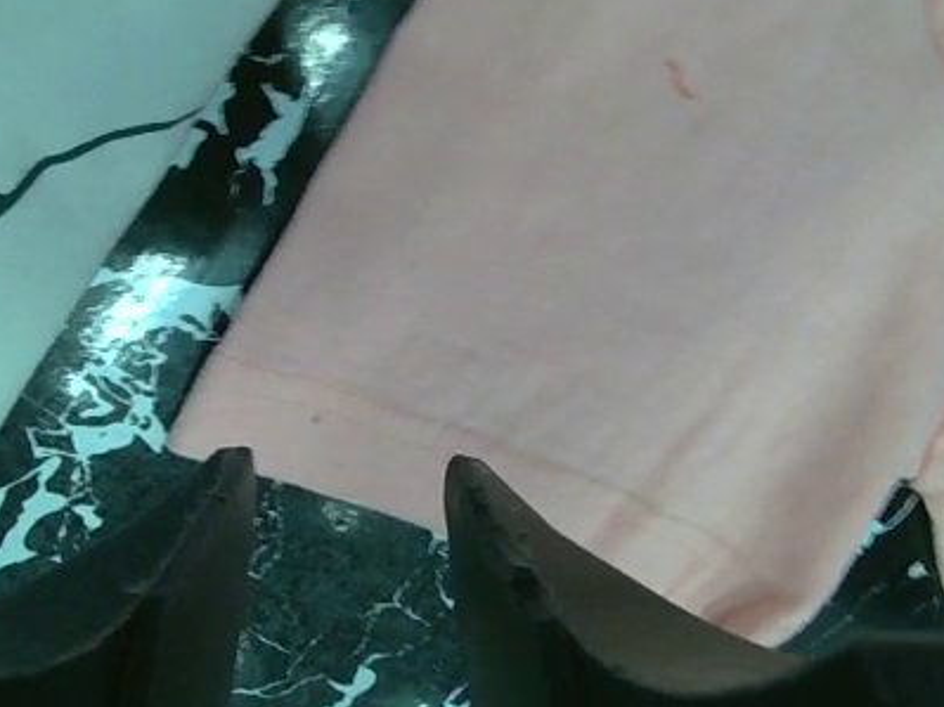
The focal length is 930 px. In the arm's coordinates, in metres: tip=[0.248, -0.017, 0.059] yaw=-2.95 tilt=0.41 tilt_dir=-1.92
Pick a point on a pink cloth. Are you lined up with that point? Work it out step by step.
Pink cloth: at (701, 221)
Spot straight below the gripper: (297, 331)
Gap right in the image ~ 0.088 m
Gap up in the image ~ 0.020 m
Image right, in the arm's axes = (cos(yaw), sin(yaw)) = (cos(-2.95), sin(-2.95)) = (-0.982, -0.190)
Image up, in the arm's axes = (-sin(yaw), cos(yaw)) = (0.190, -0.982)
Move = gap right * image right + gap up * image up = 0.088 * (-0.982, -0.190) + 0.020 * (0.190, -0.982) = (-0.083, -0.036) m
New position = tip + move = (0.248, -0.017) + (-0.083, -0.036) = (0.165, -0.053) m
Distance to move = sqrt((-0.083)**2 + (-0.036)**2) = 0.090 m
Lined up (within 0.02 m)? 0.090 >= 0.02, so no
